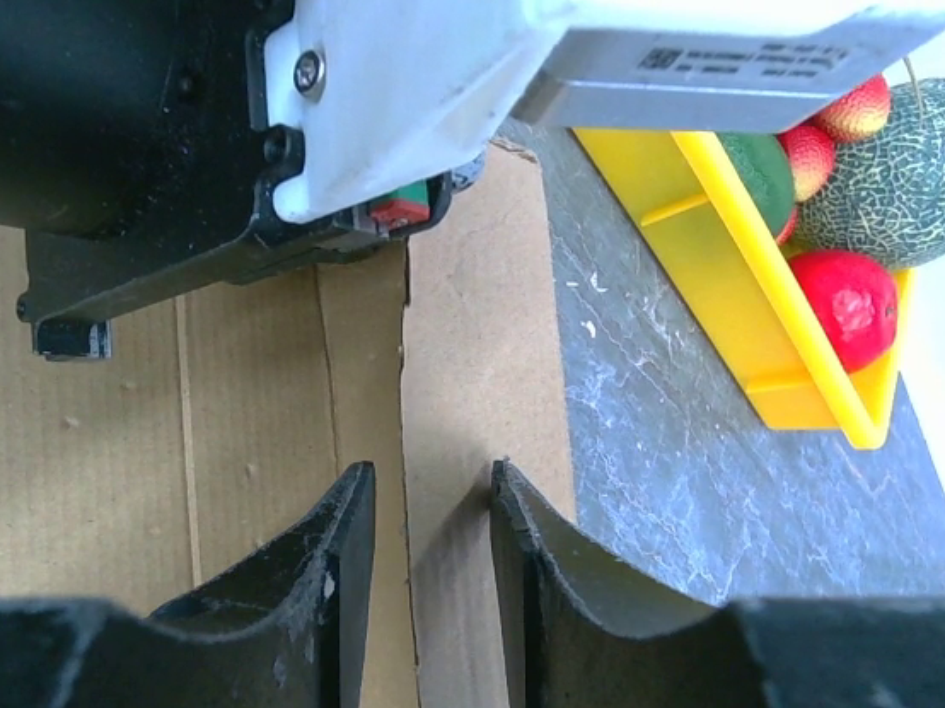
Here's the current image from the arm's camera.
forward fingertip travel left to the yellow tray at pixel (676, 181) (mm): 194
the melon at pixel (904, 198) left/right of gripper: right
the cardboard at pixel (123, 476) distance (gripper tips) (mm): 91
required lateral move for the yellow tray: right
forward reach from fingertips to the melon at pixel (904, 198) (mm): 241
